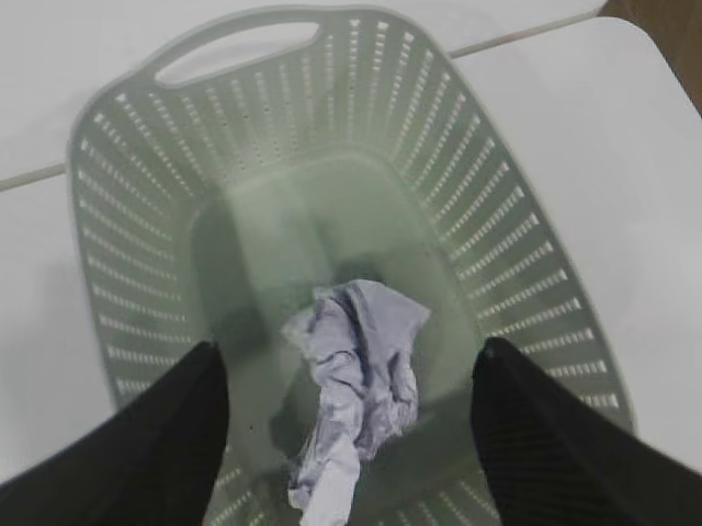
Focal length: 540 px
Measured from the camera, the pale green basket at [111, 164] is 216 millimeters away.
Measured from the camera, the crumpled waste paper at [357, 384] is 207 millimeters away.
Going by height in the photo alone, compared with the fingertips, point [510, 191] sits higher.
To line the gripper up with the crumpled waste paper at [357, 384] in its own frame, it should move 4 millimeters right and 62 millimeters down.
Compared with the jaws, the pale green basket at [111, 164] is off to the left.
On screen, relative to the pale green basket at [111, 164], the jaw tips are lower.
